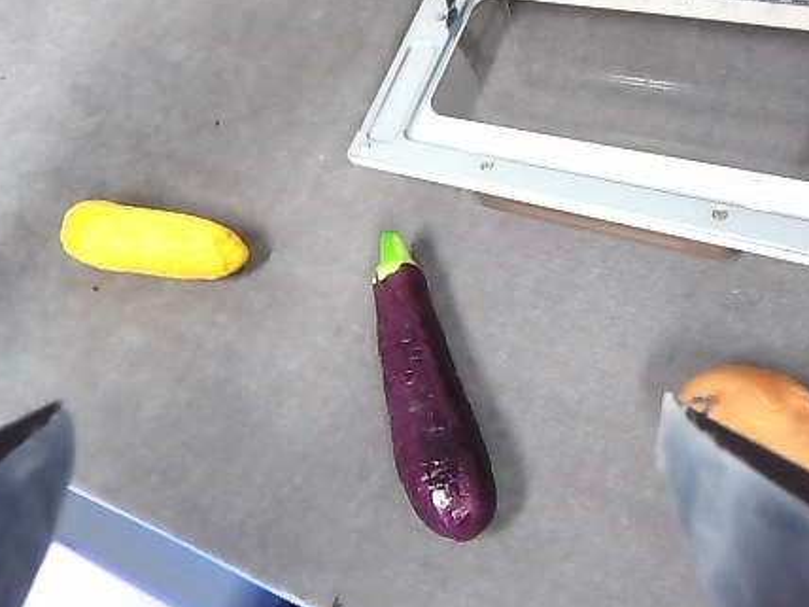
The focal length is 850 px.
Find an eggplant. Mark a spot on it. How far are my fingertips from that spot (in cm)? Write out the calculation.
Where the fingertips would meet: at (377, 423), depth ≈ 13.4 cm
Eggplant: at (430, 398), depth ≈ 42.7 cm
Ahead = object depth - fingertip depth = 42.7 - 13.4 = 29.3 cm
Right of the fingertips ≈ 2.6 cm
Down from the fingertips ≈ 4.4 cm
Distance = √(ahead² + right² + down²) = √(29.3² + 2.6² + 4.4²) = 29.7 cm
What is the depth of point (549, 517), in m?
0.420
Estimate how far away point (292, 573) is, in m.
0.451
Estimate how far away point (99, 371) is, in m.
0.542
